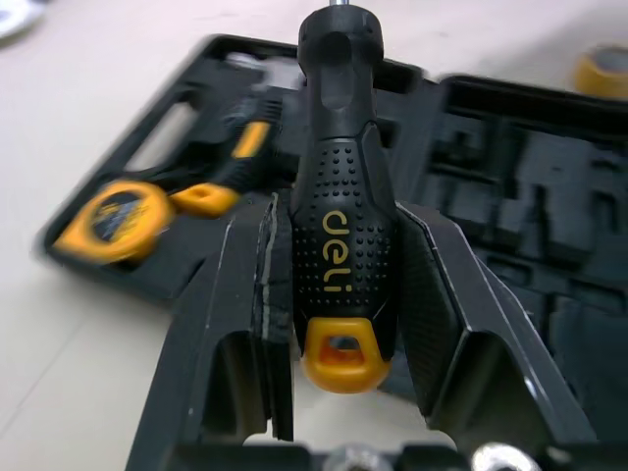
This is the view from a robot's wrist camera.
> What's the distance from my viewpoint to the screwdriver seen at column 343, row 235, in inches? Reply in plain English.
The z-distance from the camera to the screwdriver seen at column 343, row 235 is 3.0 in.
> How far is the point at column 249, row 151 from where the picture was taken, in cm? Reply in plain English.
The estimated depth of the point at column 249, row 151 from the camera is 23.4 cm.
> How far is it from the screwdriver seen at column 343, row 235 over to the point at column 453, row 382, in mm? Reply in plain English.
The direct distance between the screwdriver seen at column 343, row 235 and the point at column 453, row 382 works out to 32 mm.
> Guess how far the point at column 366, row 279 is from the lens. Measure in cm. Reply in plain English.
In camera coordinates, the point at column 366, row 279 has a depth of 7.6 cm.
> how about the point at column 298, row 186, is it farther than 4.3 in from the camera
Nope
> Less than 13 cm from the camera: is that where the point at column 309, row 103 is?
Yep
